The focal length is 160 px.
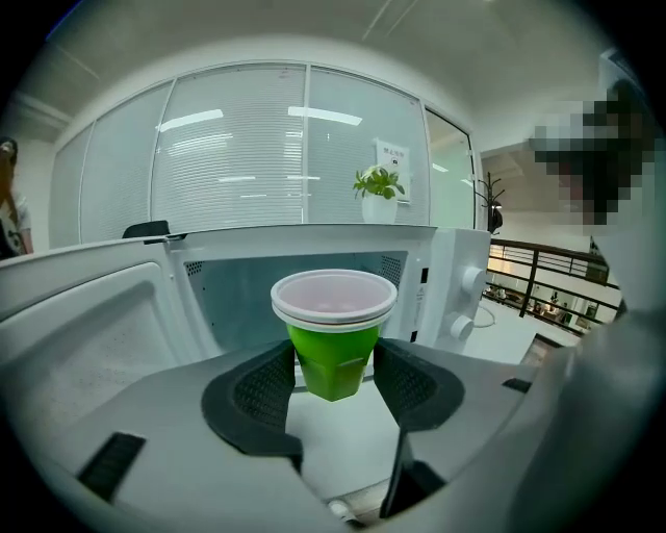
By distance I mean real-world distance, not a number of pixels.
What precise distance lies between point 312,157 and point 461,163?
1828mm

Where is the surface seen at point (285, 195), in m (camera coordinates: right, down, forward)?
(-0.312, -0.453, 0.955)

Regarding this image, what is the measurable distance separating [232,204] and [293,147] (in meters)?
0.56

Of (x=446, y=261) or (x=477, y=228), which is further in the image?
(x=477, y=228)

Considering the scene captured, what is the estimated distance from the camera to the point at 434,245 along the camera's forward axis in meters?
0.19

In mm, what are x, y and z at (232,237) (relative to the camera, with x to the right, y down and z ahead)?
(-107, -28, 150)

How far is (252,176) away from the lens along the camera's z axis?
0.87 meters

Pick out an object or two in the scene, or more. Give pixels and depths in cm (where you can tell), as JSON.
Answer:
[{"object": "white microwave", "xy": [447, 301], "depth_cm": 19.0}, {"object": "green cup", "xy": [333, 349]}]

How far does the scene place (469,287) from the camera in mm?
177

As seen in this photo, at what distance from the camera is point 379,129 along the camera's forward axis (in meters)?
1.02

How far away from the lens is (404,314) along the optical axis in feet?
0.73

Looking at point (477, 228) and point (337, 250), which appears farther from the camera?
point (477, 228)

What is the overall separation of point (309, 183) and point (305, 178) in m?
0.04

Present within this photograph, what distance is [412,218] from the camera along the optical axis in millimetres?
1268

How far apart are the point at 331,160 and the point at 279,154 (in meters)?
0.36

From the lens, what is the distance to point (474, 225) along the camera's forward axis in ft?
5.28

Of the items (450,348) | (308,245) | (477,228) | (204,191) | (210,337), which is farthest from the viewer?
(477,228)

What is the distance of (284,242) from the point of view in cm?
16.0
